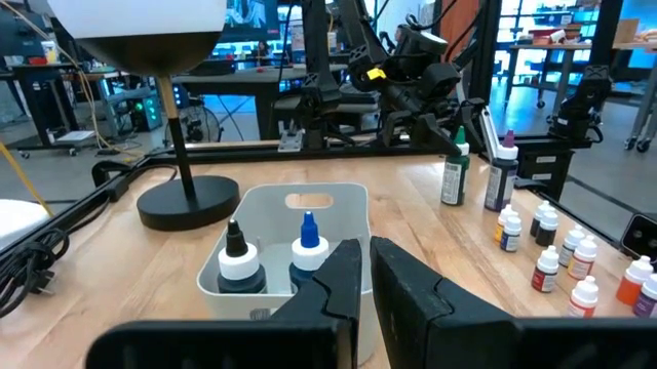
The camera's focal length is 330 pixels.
The image puts the surface at [167, 109] at a depth of 46cm.
The distance from the camera to the surface at [43, 29] exceeds that to the surface at [363, 60] by 282cm.
The z-distance from the camera to the surface at [78, 98] is 401cm.
The surface at [282, 96] lies at a distance from the surface at [167, 109] of about 64cm.
Looking at the surface at [372, 144] and the surface at [282, 96], what sits nearer the lens is the surface at [372, 144].
